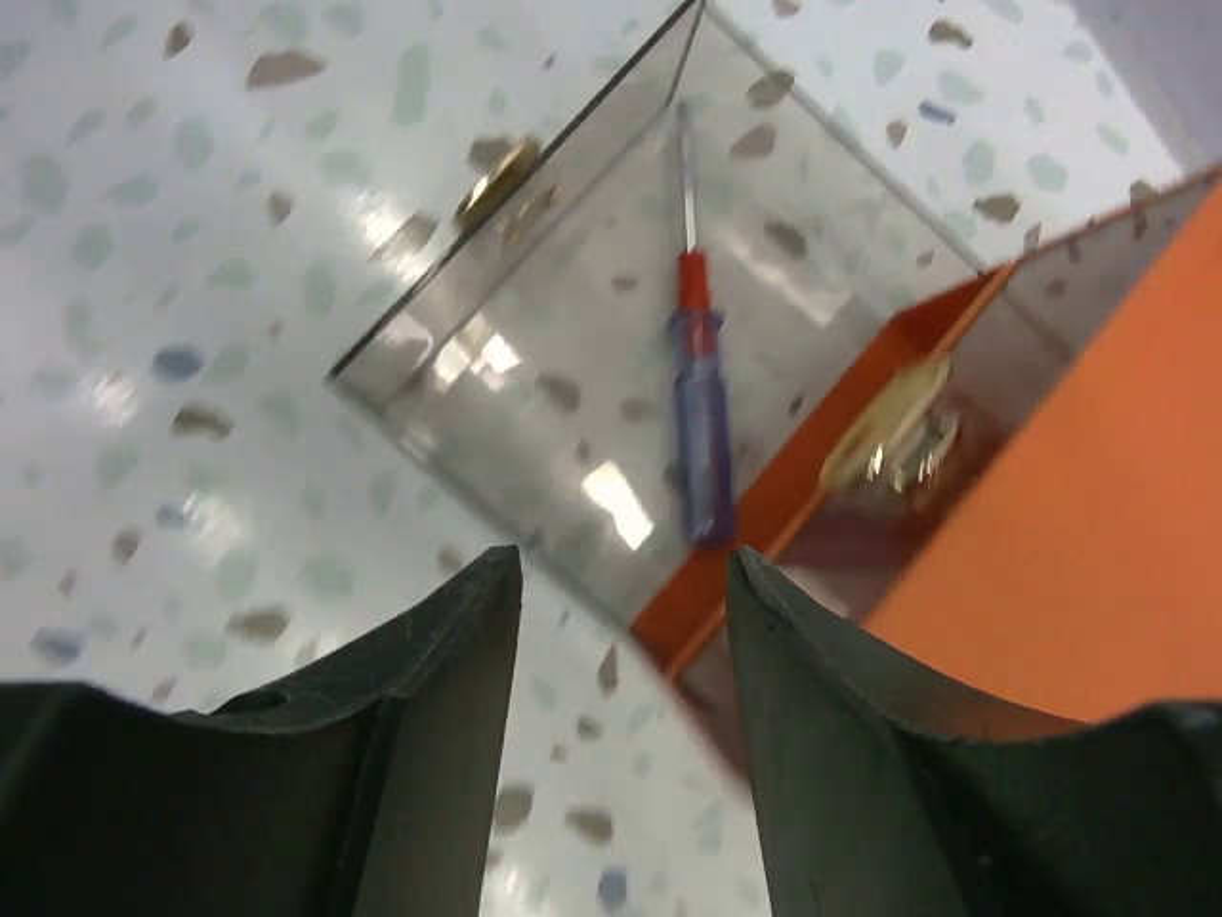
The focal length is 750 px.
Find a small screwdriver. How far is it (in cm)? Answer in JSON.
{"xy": [701, 421], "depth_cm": 26.5}
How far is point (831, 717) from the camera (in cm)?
7.3
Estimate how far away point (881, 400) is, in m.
0.18
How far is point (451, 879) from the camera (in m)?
0.09
